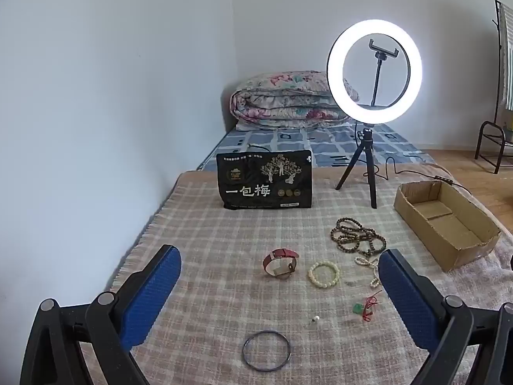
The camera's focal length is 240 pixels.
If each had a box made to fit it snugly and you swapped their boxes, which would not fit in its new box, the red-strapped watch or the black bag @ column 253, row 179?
the black bag
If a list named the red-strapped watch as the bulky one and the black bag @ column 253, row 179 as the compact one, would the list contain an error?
yes
